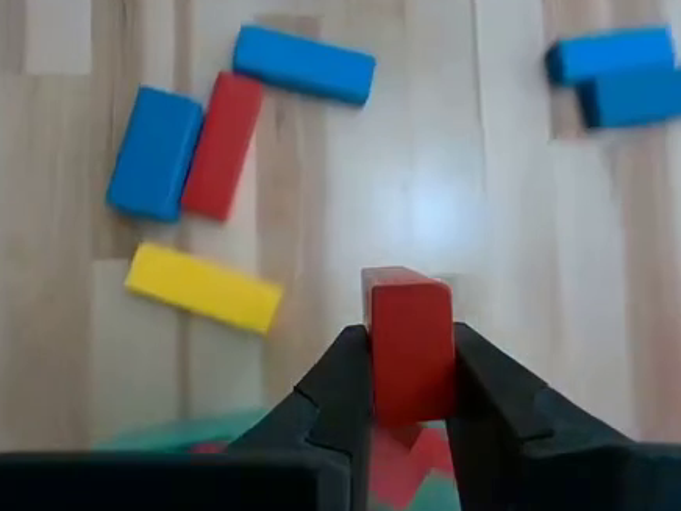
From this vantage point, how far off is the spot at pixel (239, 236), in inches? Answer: Close to 10.9 in.
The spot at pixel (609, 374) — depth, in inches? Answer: The spot at pixel (609, 374) sits about 11.8 in away.
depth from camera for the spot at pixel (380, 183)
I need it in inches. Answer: I'd say 11.4 in.
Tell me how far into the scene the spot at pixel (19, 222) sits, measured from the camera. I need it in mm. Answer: 263 mm, roughly.
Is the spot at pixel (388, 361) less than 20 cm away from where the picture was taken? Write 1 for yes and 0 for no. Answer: 1
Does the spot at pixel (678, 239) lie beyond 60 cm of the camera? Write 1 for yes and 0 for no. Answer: 0
